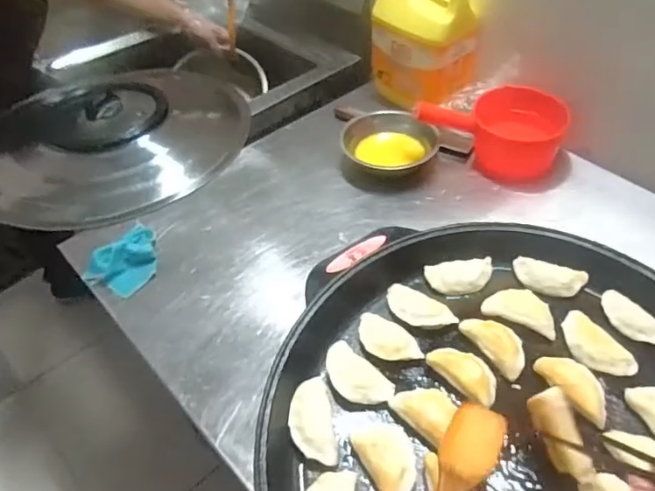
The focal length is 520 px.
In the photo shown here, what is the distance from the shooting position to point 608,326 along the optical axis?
638 millimetres

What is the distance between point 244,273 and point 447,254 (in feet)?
1.02

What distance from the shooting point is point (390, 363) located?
0.64m

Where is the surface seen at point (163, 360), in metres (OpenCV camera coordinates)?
(-0.207, 0.147, 0.739)

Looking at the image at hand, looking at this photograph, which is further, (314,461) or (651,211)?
(651,211)

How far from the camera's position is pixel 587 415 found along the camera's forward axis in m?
0.56

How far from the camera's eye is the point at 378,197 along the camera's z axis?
0.93 metres

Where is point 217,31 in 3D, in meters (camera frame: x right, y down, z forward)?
(-0.284, -0.575, 1.418)

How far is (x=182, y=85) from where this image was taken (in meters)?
1.34

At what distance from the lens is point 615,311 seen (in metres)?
0.64

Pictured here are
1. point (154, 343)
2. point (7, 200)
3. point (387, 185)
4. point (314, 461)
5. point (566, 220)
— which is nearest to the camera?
point (314, 461)

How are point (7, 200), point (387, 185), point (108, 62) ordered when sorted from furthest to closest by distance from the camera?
point (108, 62) → point (7, 200) → point (387, 185)

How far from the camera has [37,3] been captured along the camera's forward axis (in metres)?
1.22

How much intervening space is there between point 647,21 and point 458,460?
1.07 meters

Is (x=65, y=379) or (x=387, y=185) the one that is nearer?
(x=387, y=185)

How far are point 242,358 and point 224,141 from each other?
0.47 metres

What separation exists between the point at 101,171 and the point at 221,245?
39.8 cm

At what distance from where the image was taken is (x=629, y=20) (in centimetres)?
105.5

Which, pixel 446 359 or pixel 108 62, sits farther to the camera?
pixel 108 62

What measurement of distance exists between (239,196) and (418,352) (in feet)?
1.53

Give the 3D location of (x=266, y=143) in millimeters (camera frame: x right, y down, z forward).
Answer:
(-116, -208, 1070)

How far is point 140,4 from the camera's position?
134.0 centimetres

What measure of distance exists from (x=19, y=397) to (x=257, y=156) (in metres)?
1.12
